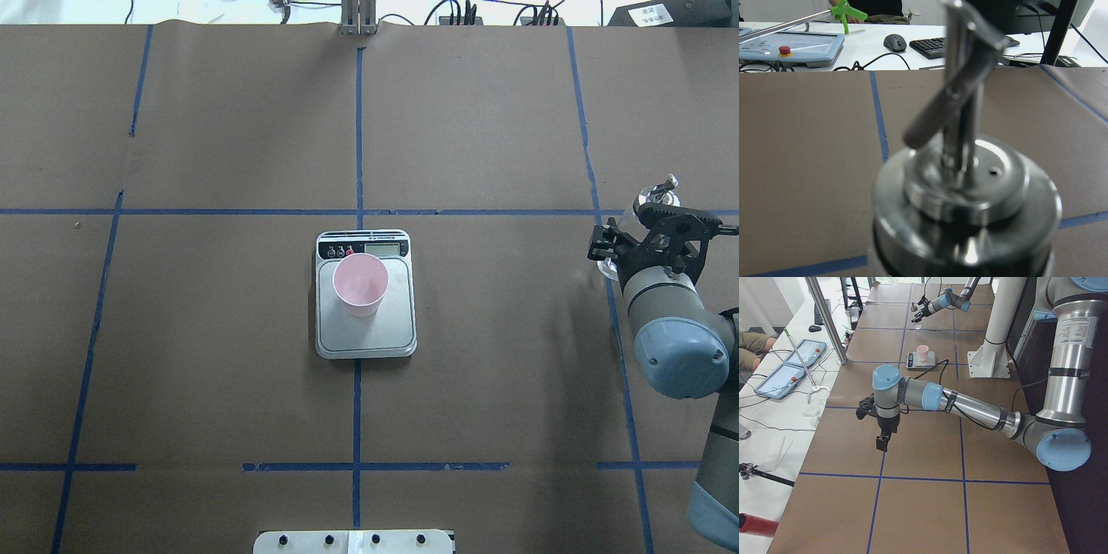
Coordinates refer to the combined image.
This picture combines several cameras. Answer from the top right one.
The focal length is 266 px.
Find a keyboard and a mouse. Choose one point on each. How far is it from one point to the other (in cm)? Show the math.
Keyboard: pixel (931, 47), depth ~ 93.5 cm
Mouse: pixel (895, 42), depth ~ 92.9 cm
Gap across the image ~ 12.8 cm
Depth gap = 93.5 - 92.9 = 0.6 cm
Distance = sqrt(gap across the image**2 + depth gap**2) = sqrt(12.8**2 + 0.6**2) = 12.8 cm
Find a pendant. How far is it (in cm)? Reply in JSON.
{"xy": [791, 47], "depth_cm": 79.4}
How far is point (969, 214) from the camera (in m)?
0.122
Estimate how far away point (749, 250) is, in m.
0.239
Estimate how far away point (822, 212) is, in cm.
27.8
